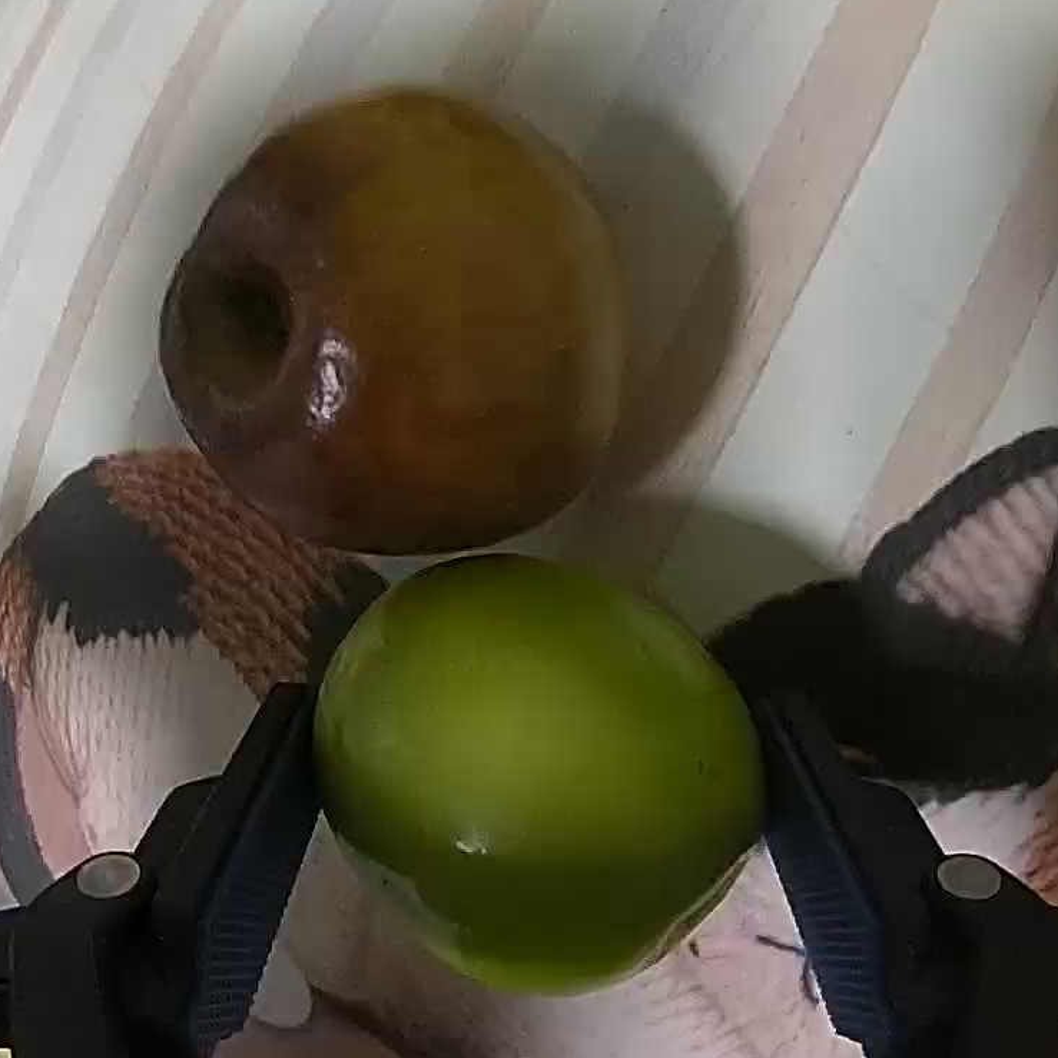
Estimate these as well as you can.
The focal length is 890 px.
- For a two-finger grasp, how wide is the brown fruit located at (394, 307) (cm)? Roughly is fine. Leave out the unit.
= 6
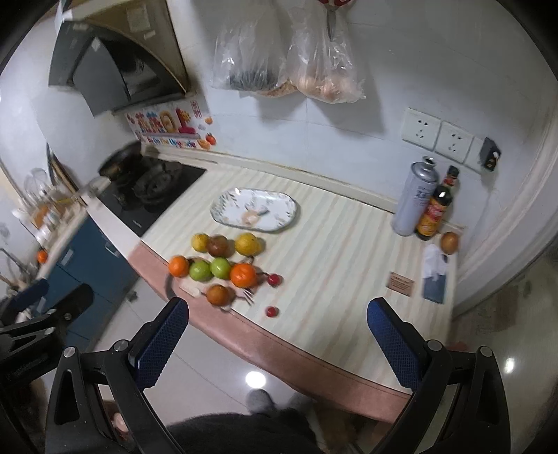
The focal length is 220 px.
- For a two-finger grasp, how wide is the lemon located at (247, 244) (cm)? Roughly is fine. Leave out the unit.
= 7
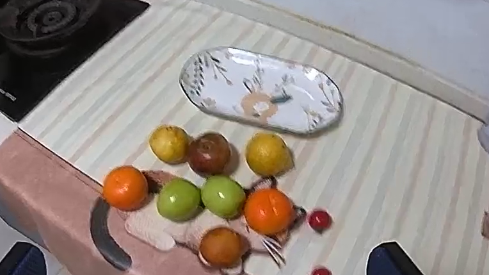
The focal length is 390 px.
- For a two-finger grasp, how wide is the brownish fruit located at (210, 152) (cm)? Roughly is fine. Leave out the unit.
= 6
